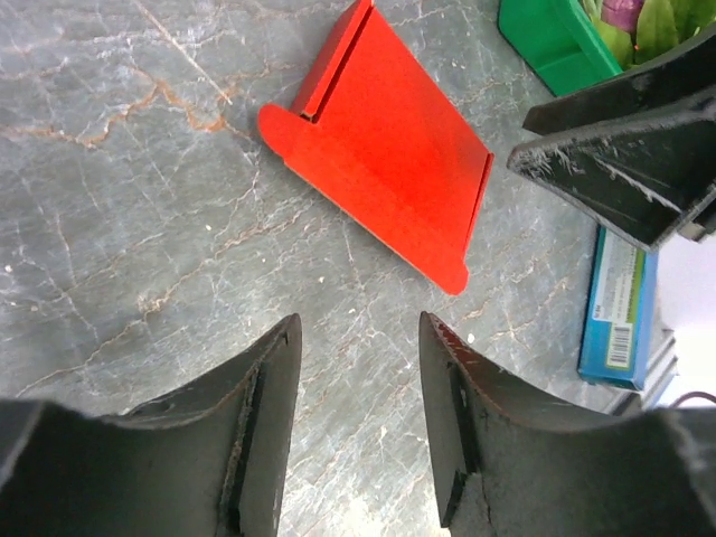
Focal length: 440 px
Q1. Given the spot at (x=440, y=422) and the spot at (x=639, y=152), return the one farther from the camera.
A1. spot at (x=639, y=152)

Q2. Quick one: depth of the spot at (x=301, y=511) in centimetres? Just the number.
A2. 21.1

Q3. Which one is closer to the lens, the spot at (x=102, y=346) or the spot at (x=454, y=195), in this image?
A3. spot at (x=102, y=346)

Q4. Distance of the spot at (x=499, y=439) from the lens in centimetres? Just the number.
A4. 6.1

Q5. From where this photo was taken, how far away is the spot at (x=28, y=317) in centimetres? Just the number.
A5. 14.3

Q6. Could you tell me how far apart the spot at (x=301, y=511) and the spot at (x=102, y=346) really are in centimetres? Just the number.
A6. 12.3

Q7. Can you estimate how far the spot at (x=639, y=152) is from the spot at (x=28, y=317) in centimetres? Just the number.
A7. 24.9

